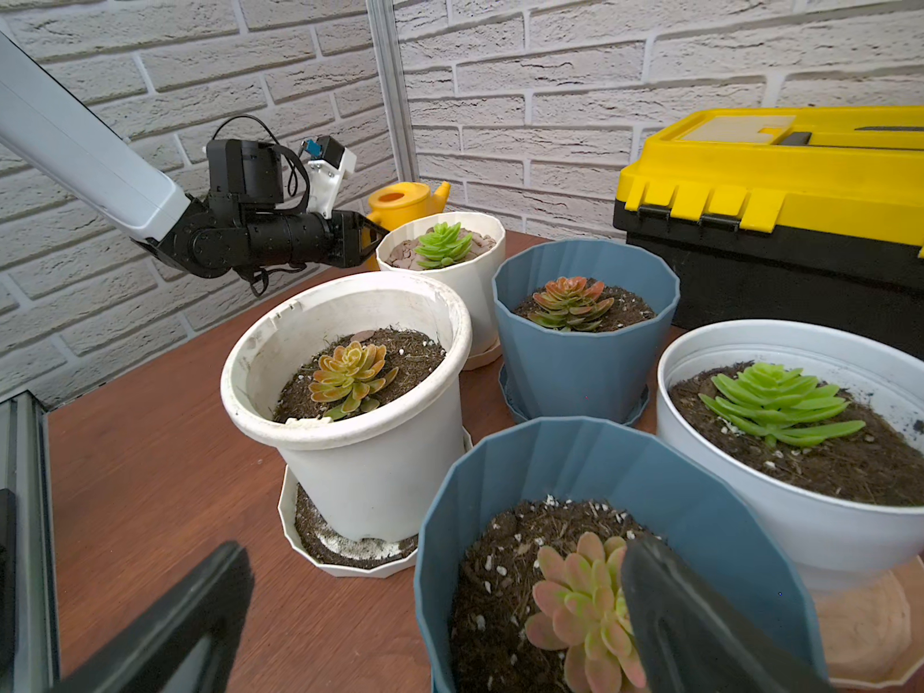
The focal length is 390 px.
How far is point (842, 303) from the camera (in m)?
0.314
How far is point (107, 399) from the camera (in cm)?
50.8
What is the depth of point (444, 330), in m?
0.300
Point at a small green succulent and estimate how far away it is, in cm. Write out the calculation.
Pixel: (776, 398)
Endpoints: (766, 443), (800, 369)
Apparent span = √((800 − 766)² + (443 − 369)²) = 81 px
Physical span ≈ 4.3 cm
Distance = focal length × physical span ÷ apparent span = 390 × 4.3 ÷ 81 = 20.7 cm
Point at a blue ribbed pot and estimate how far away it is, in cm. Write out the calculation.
Pixel: (576, 373)
Endpoints: (499, 326), (666, 333)
Apparent span = √((666 − 499)² + (333 − 326)²) = 167 px
Physical span ≈ 11.3 cm
Distance = focal length × physical span ÷ apparent span = 390 × 11.3 ÷ 167 = 26.4 cm
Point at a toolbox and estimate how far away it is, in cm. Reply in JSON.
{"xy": [837, 218], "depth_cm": 28.5}
